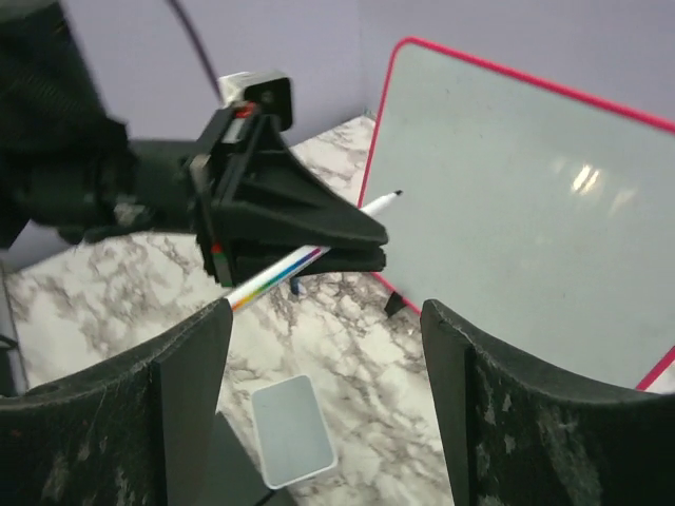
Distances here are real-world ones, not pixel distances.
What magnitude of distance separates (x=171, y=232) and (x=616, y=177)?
0.306 meters

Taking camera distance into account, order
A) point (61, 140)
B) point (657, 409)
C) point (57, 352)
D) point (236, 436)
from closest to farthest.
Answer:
point (657, 409) → point (61, 140) → point (236, 436) → point (57, 352)

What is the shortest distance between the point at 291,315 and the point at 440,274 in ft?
0.648

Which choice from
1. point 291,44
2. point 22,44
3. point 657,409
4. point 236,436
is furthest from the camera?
point 291,44

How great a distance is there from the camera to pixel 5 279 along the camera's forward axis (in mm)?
620

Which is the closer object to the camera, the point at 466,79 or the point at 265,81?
the point at 265,81

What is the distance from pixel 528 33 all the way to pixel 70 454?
0.672 meters

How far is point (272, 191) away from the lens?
21.7 cm

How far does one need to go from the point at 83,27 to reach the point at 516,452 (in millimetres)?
699

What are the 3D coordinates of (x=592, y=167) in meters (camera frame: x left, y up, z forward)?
(-0.188, 0.067, 0.306)

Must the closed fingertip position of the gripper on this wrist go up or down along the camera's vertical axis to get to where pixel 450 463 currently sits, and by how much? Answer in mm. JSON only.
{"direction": "down", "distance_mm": 37}

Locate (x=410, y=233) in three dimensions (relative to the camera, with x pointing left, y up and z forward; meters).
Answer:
(-0.080, 0.026, 0.475)

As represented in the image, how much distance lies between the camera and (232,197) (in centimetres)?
20.1

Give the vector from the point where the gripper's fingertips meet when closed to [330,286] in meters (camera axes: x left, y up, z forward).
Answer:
(0.008, -0.021, 0.413)

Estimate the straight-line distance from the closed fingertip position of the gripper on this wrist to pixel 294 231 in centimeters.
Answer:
6.5

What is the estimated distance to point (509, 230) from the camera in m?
0.375

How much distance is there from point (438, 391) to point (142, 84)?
0.681m

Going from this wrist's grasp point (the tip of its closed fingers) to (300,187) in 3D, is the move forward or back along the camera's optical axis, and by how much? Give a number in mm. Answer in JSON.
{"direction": "forward", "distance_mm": 84}

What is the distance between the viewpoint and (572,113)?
0.308 m

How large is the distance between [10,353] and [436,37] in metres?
0.774

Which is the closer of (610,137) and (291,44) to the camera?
(610,137)

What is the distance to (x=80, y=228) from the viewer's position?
23.9 centimetres

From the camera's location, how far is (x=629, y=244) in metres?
0.300

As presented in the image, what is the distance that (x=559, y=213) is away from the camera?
33.5 cm

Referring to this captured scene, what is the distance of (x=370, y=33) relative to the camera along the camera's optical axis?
0.803 metres

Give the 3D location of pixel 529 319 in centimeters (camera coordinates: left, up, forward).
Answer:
(-17.5, -5.9, 38.1)

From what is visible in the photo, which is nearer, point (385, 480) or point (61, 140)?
point (61, 140)
